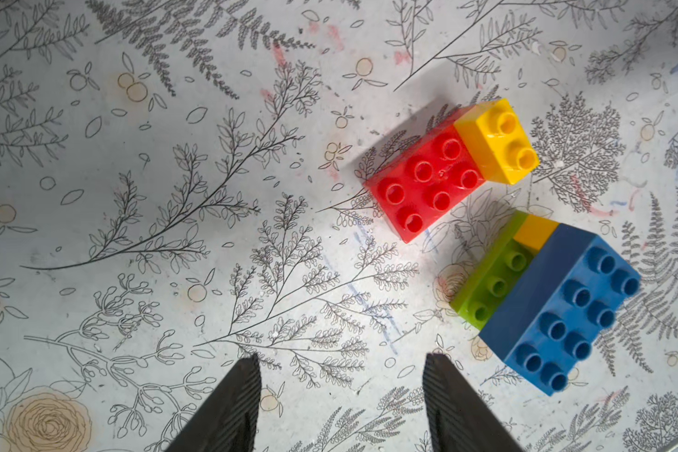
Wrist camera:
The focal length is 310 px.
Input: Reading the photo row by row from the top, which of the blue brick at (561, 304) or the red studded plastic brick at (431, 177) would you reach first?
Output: the red studded plastic brick
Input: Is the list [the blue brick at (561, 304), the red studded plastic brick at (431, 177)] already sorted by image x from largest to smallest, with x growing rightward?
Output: yes
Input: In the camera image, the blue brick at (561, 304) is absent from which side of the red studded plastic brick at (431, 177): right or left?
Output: left
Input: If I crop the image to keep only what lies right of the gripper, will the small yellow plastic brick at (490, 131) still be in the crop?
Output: yes
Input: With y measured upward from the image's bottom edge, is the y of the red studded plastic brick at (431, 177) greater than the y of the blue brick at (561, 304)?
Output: yes
